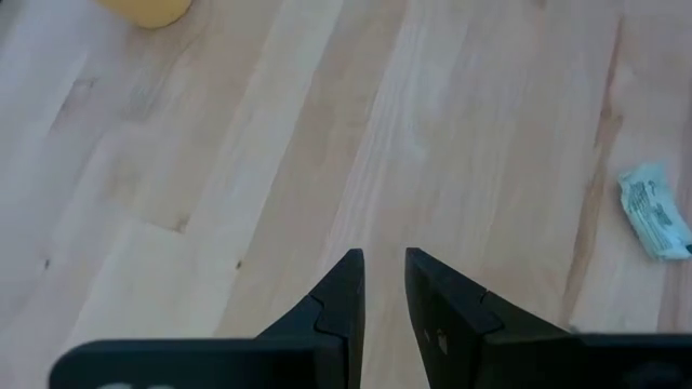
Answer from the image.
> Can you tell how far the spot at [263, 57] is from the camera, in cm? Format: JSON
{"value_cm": 25.9}
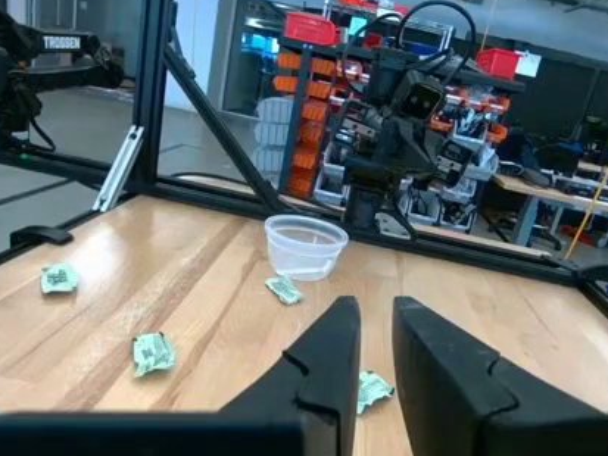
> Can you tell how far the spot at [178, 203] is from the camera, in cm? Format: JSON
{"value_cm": 77.2}
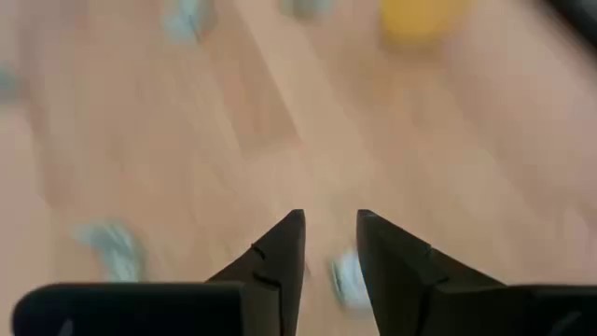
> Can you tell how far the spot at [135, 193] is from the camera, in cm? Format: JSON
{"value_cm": 21.3}
